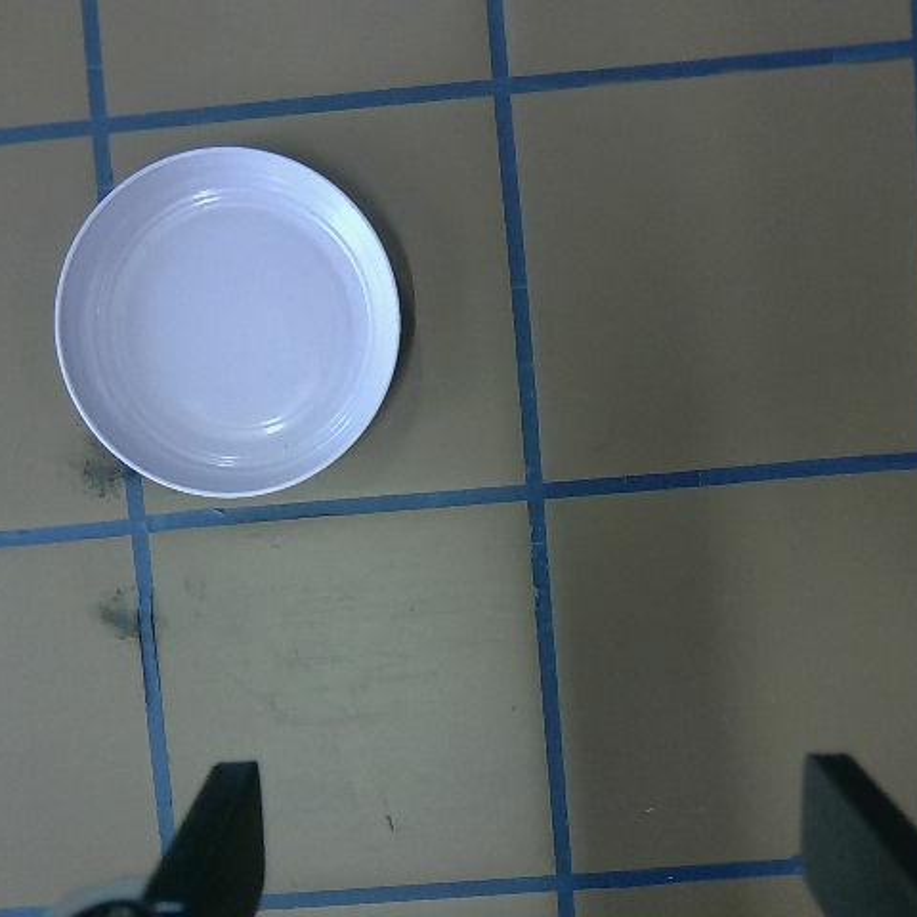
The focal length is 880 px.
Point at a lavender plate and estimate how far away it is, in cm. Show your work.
Location: (232, 321)
Edges: (228, 148), (228, 497)
Size in pixels = 497 - 148 = 349 px
Physical size ≈ 19.9 cm
Depth = focal length * physical size / size in pixels = 880 * 19.9 / 349 = 50.2 cm
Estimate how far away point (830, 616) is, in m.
0.522
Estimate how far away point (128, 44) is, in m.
0.523
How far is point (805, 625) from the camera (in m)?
0.523
